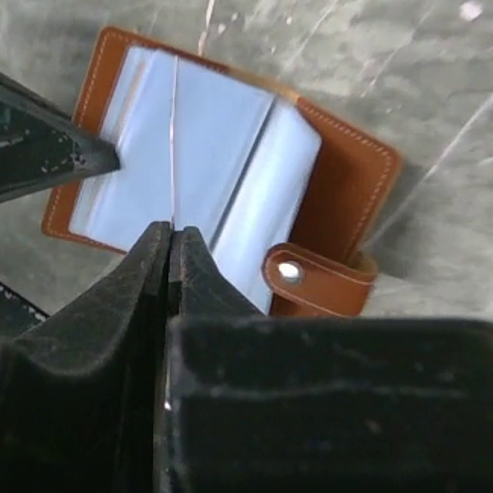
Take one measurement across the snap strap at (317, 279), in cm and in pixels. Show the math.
True span ≈ 4.0 cm
Endpoints: (264, 278), (373, 281)
Span in pixels = √((373 - 264)² + (281 - 278)²) = 109 px
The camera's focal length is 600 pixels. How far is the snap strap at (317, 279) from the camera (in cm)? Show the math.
Distance from the camera = focal length × true span / span in pixels = 600 × 4.0 / 109 = 22.0 cm
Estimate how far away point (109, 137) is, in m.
0.265
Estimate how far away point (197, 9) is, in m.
0.295
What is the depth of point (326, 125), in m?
0.250
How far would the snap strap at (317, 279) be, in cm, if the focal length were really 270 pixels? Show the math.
Distance from the camera = focal length × true span / span in pixels = 270 × 4.0 / 109 = 9.9 cm
